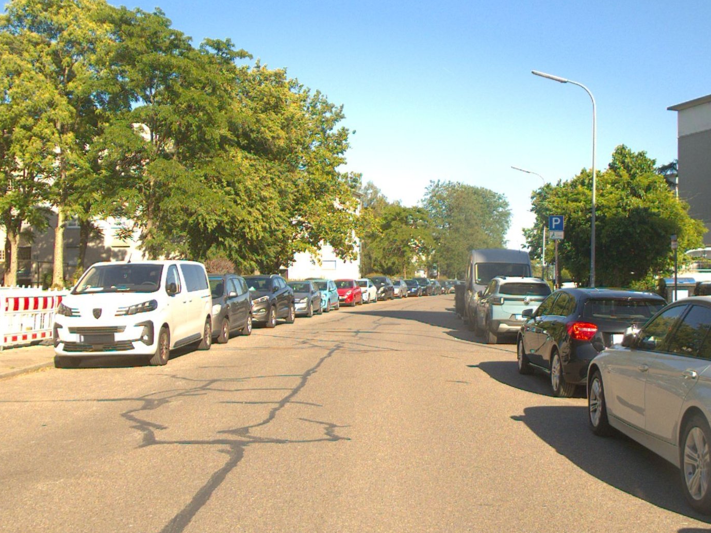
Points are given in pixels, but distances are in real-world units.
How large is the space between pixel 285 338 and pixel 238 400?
10.5m

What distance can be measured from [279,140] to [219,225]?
6793 mm

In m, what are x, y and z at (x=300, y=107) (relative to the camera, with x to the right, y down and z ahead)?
(-3.69, -10.21, 56.26)

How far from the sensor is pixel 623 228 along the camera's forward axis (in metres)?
32.1

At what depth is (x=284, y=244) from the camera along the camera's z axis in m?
66.7

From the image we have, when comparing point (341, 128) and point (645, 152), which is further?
point (341, 128)

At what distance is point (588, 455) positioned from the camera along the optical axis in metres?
7.33

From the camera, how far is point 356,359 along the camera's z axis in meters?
15.4

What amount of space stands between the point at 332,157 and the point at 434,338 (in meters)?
46.9

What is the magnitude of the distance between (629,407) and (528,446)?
97 centimetres

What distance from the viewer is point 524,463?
7.00 metres

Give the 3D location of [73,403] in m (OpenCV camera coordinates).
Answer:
(-3.53, 1.64, 10.49)

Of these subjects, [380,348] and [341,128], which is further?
[341,128]

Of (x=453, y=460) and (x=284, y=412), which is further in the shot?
(x=284, y=412)

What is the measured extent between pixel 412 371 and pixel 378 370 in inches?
22.1

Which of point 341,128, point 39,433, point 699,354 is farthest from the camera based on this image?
point 341,128

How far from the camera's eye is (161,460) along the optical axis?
686 cm

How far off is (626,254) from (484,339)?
15.6 m

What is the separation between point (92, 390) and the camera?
11.7 metres

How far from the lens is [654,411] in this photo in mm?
6768

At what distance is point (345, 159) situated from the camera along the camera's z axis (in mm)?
72935

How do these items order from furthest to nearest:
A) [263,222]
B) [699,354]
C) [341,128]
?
[341,128] → [263,222] → [699,354]

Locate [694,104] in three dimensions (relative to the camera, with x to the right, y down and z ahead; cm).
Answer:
(2985, -1361, 7293)
